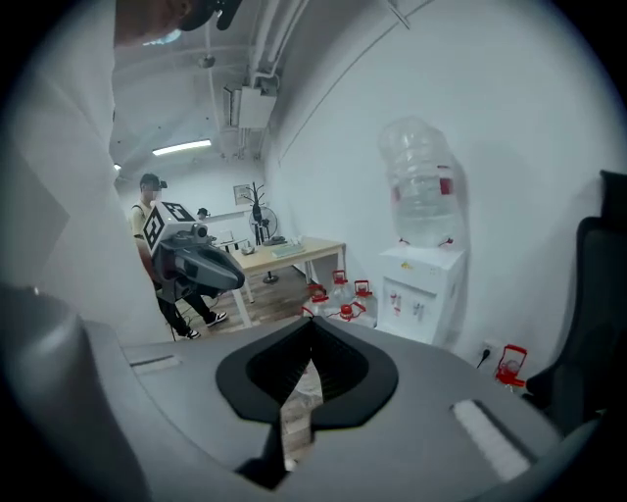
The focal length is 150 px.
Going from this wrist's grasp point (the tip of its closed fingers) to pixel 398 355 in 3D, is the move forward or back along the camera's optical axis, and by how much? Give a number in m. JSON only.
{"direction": "back", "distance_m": 0.050}

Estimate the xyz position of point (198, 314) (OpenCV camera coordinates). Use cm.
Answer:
(-162.0, 96.3, 171.3)

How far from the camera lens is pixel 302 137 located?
149.3 cm

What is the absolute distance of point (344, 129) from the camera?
93.8 centimetres

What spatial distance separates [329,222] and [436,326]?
1.15m

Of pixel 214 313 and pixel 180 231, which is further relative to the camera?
pixel 214 313

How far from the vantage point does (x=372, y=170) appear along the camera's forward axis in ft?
2.75

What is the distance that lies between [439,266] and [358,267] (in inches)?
31.31

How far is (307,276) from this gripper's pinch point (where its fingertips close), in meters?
2.08

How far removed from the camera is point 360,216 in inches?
40.68

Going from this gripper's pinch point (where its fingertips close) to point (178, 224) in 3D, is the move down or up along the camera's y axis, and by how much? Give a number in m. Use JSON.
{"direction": "up", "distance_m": 0.089}

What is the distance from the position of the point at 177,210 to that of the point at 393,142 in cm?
70.4

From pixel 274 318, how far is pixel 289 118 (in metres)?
2.56

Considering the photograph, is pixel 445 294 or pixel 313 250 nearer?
pixel 445 294

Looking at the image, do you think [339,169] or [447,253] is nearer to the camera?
[447,253]

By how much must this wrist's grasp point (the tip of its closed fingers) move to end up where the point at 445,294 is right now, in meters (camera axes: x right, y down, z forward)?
(0.442, 0.103, 0.270)

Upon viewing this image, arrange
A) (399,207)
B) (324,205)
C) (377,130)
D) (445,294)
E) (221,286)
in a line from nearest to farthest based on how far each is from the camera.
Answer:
1. (221,286)
2. (445,294)
3. (399,207)
4. (377,130)
5. (324,205)

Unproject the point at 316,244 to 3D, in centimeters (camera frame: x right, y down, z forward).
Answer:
(4.8, -2.2, 139.8)

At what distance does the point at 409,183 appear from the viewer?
46.1 cm

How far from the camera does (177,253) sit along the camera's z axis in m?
0.17

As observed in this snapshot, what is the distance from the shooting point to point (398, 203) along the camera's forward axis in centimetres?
53.1

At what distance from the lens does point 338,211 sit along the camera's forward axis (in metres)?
1.24

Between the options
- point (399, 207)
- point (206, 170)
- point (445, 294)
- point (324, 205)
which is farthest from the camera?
point (206, 170)

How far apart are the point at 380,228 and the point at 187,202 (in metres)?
4.65

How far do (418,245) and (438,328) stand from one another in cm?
32.8

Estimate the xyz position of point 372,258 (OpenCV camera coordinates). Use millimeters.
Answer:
(432, 81, 1008)

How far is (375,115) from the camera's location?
0.68m
